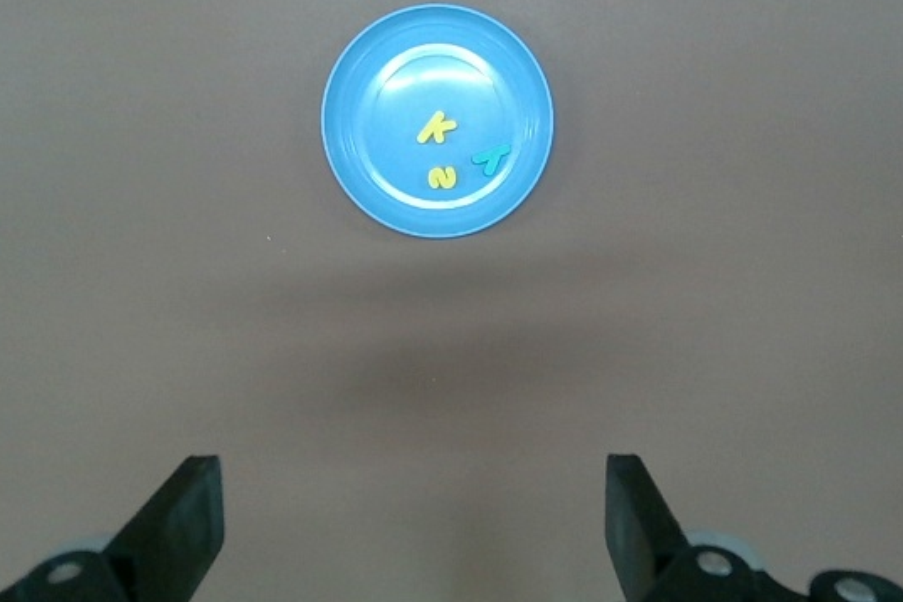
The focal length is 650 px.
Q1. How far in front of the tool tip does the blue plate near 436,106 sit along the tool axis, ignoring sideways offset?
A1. Approx. 0.417 m.

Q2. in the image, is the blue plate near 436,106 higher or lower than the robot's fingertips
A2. Higher.

